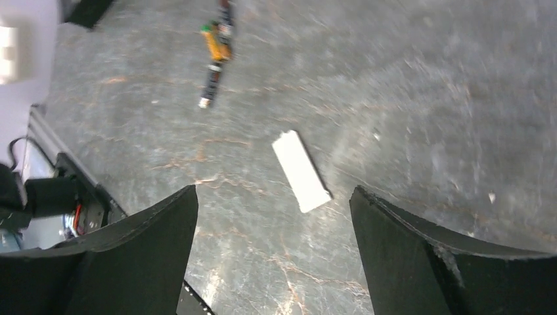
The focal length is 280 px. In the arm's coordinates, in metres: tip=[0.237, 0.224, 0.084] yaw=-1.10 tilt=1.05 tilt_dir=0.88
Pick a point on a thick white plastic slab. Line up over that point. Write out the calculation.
Thick white plastic slab: pixel (312, 195)
Where the gripper would land: (331, 183)
Error right in the picture ~ -0.015 m
Error up in the picture ~ -0.009 m
Picture right, in the arm's axes = (cos(yaw), sin(yaw)) = (cos(-1.10), sin(-1.10)) = (0.454, -0.891)
Picture up, in the arm's axes = (-sin(yaw), cos(yaw)) = (0.891, 0.454)
Move = error right * picture right + error up * picture up = -0.015 * (0.454, -0.891) + (-0.009) * (0.891, 0.454) = (-0.015, 0.009) m
Goal = tip + move = (0.237, 0.224) + (-0.015, 0.009) = (0.222, 0.233) m
Length of the move = sqrt((-0.015)**2 + 0.009**2) = 0.017 m
Lined up before the move (within 0.02 m)? 0.017 < 0.02, so yes
